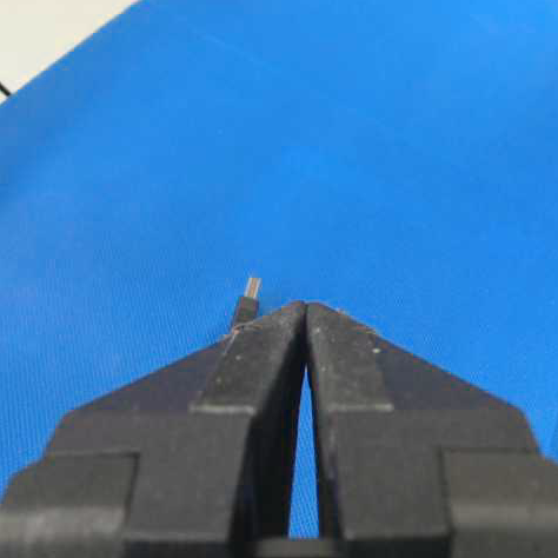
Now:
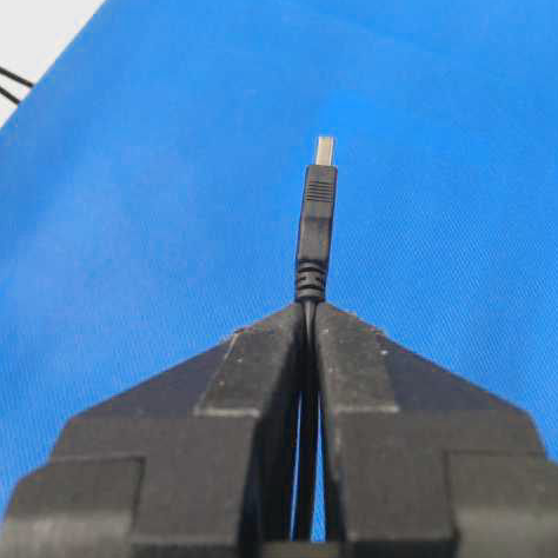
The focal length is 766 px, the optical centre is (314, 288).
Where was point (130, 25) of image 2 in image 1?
[112, 61]
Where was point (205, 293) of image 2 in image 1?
[146, 297]
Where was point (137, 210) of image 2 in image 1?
[92, 215]
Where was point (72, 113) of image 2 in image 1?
[45, 124]
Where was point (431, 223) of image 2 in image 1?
[367, 269]
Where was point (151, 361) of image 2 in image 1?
[84, 350]
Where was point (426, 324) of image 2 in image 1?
hidden
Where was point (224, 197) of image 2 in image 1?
[177, 217]
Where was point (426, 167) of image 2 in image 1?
[368, 223]
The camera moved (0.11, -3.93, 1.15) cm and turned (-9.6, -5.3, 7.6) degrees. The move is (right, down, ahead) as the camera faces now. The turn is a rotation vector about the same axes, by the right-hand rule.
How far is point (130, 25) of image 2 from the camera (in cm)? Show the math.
In image 1: (112, 61)
Lens distortion: small
Without the rotation = (112, 61) rotated by (9.6, 5.3, -7.6) degrees = (138, -54)
Parallax in y = -54 - 25 = -79 px
Pixels from centre = -54 - 288 = -342 px
Depth = (focal length * move down - pixels from centre * move ahead) / parallax = (766 * (-3.93) - (-342) * 1.15) / (-79) = (-3010.38 - (-393.3)) / (-79) = -2617.08 / (-79) = 33.1 cm
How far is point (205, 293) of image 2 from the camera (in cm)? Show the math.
In image 1: (146, 297)
Lens distortion: small
Without the rotation = (146, 297) rotated by (9.6, 5.3, -7.6) degrees = (212, 186)
Parallax in y = 186 - 293 = -107 px
Pixels from centre = 186 - 288 = -102 px
Depth = (focal length * move down - pixels from centre * move ahead) / parallax = (766 * (-3.93) - (-102) * 1.15) / (-107) = (-3010.38 - (-117.3)) / (-107) = -2893.08 / (-107) = 27.0 cm
